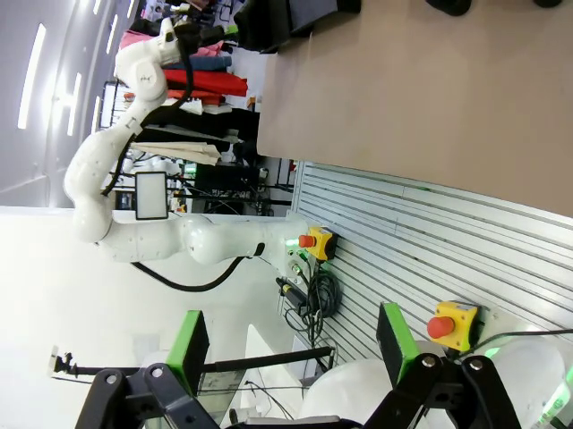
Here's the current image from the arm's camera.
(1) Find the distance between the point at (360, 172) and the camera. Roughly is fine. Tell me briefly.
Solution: 85 centimeters, roughly.
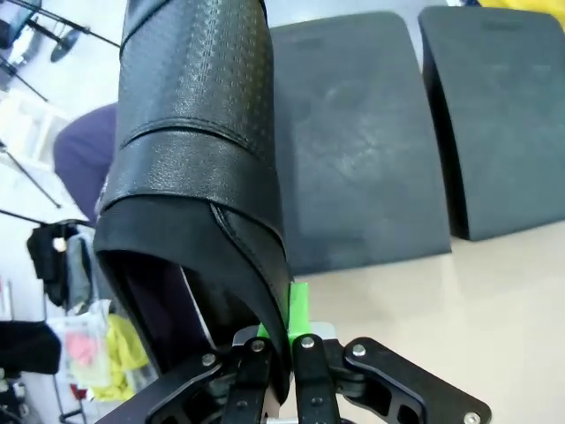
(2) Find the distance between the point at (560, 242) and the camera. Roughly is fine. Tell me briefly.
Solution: 30 centimeters, roughly.
